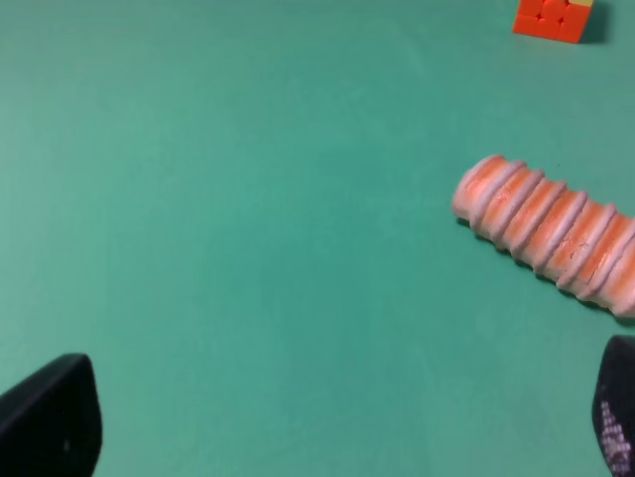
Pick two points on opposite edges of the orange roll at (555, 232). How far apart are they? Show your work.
Physical span ≈ 5.6 cm
Opposite edges: (536, 273), (575, 191)
Apparent span = sqrt((575 - 536)^2 + (273 - 191)^2) = 91 px
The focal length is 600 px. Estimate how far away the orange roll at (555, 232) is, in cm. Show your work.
Distance = focal length * physical span / apparent span = 600 * 5.6 / 91 = 36.9 cm
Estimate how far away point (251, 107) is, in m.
0.478
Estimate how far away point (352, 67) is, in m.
0.502
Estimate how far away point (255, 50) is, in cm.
51.4
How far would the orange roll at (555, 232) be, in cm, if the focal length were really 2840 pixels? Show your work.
Distance = focal length * physical span / apparent span = 2840 * 5.6 / 91 = 174.8 cm
